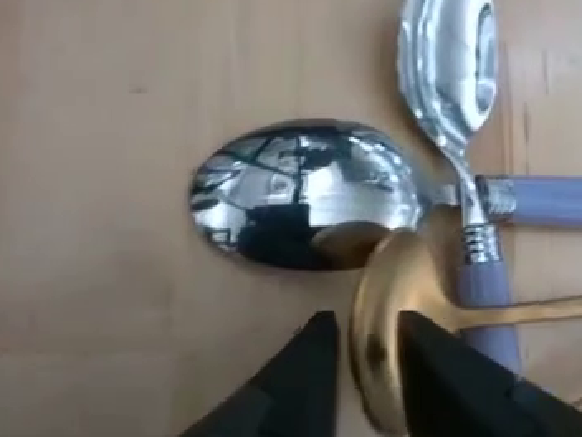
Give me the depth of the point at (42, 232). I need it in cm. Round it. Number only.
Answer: 10
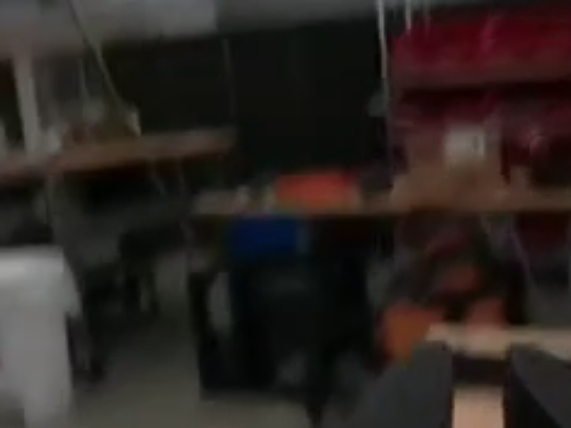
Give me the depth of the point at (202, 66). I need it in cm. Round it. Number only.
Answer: 500
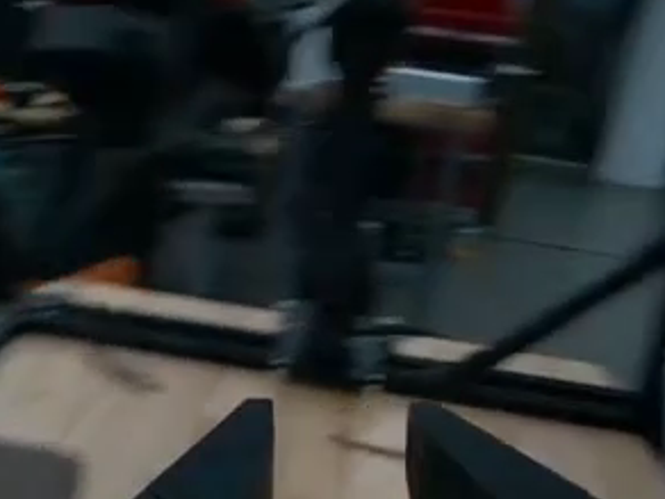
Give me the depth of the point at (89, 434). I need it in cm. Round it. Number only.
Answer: 67
